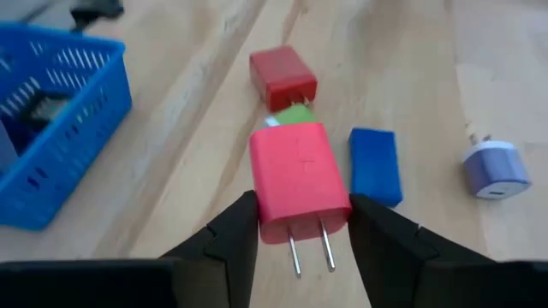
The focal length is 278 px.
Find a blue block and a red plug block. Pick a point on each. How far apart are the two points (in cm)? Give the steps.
Blue block: at (376, 165), depth: about 20.8 cm
Red plug block: at (299, 181), depth: about 10.0 cm
Gap across the image: about 6.7 cm
Depth gap = 20.8 - 10.0 = 10.8 cm
Total distance = sqrt(gap across the image^2 + depth gap^2) = sqrt(6.7^2 + 10.8^2) = 12.7 cm
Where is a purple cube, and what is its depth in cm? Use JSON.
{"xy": [497, 168], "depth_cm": 19.5}
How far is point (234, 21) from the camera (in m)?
0.341
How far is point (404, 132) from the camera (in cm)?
24.8
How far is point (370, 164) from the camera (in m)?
0.208
